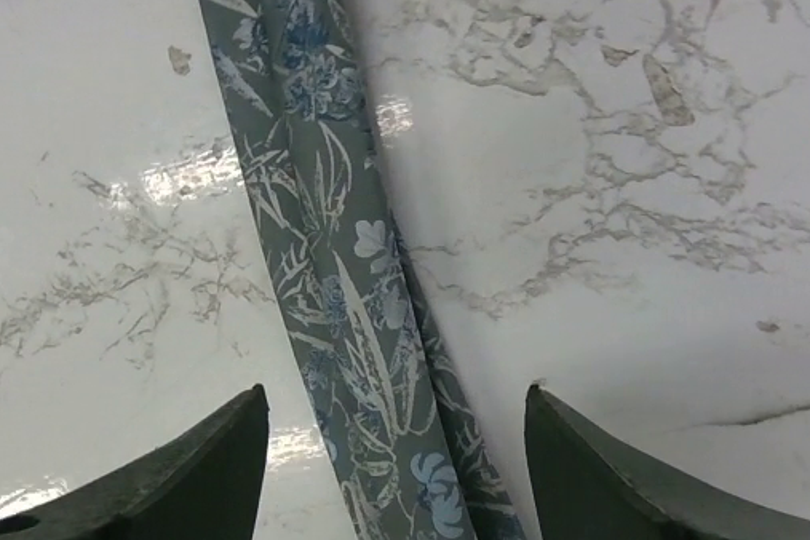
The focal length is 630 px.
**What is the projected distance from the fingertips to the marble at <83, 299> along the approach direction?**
76 mm

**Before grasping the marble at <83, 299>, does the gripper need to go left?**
Yes

